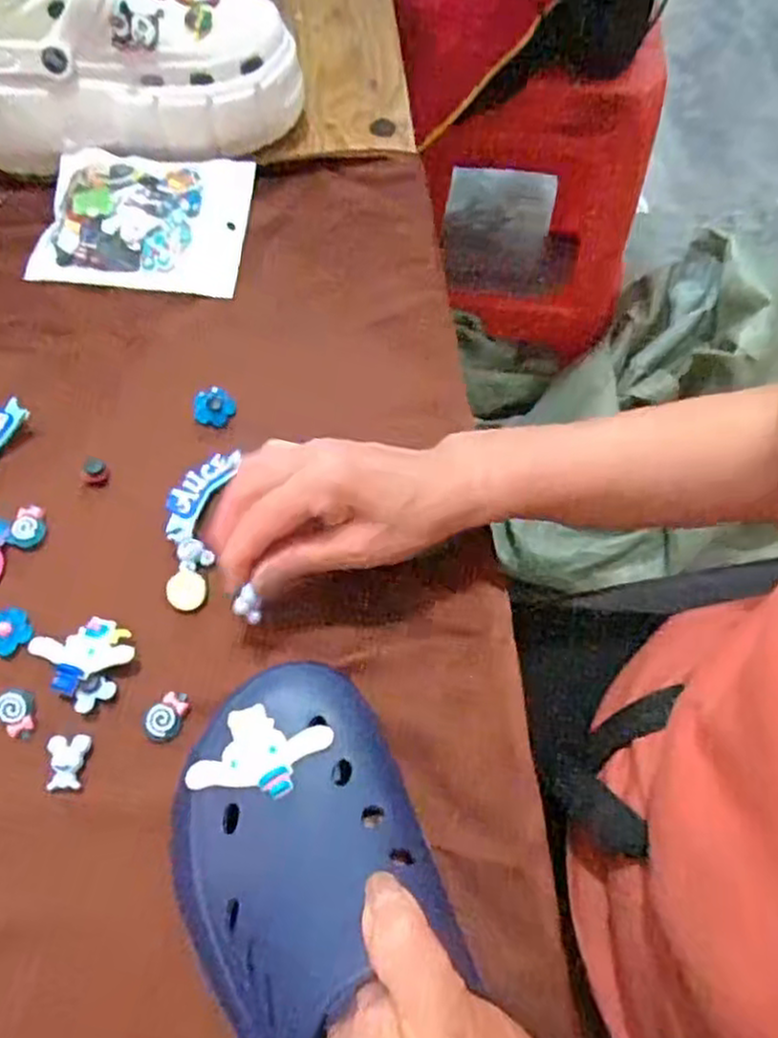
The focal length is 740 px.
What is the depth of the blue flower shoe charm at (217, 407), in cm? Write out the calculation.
Endpoints: (192, 407), (236, 407)
True size: about 2.7 cm
Size in the image = 236 - 192 = 44 px
Depth = focal length * true size / size in the image = 740 * 2.7 / 44 = 45.4 cm
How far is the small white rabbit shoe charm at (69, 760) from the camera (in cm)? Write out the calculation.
Endpoints: (74, 735), (74, 792)
True size: about 2.8 cm
Size in the image = 792 - 735 = 57 px
Depth = focal length * true size / size in the image = 740 * 2.8 / 57 = 36.4 cm
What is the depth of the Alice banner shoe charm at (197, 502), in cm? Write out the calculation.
Endpoints: (237, 450), (174, 542)
True size: about 6.5 cm
Size in the image = sqrt((237 - 174)^2 + (542 - 450)^2) = 112 px
Depth = focal length * true size / size in the image = 740 * 6.5 / 112 = 42.9 cm
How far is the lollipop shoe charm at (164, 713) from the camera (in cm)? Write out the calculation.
Endpoints: (177, 692), (153, 741)
True size: about 2.7 cm
Size in the image = sqrt((177 - 153)^2 + (741 - 692)^2) = 55 px
Depth = focal length * true size / size in the image = 740 * 2.7 / 55 = 36.3 cm
